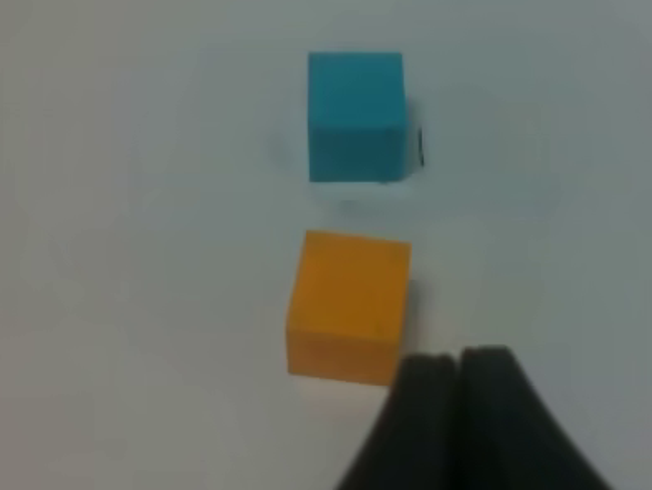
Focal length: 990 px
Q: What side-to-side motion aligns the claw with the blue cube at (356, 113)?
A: left 25 millimetres
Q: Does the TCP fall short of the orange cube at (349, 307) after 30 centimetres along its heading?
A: no
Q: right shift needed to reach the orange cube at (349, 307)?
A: no
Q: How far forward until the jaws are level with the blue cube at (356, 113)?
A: approx. 284 millimetres
